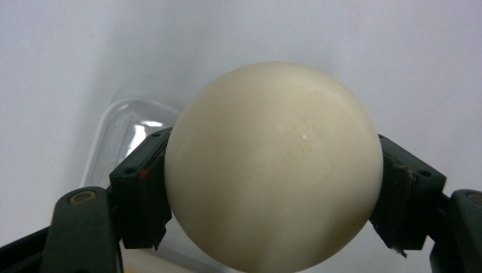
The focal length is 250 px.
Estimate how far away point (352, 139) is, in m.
0.070
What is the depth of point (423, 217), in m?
0.070
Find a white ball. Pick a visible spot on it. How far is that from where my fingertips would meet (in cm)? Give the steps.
Where the fingertips would meet: at (262, 153), depth ≈ 11.4 cm
White ball: at (275, 159), depth ≈ 6.9 cm
Forward = object depth − fingertip depth = 6.9 − 11.4 = -4.5 cm
Right of the fingertips ≈ 0.0 cm
Down from the fingertips ≈ -0.1 cm
Distance = √(forward² + right² + down²) = √((-4.5)² + 0.0² + (-0.1)²) = 4.5 cm
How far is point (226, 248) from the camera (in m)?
0.076
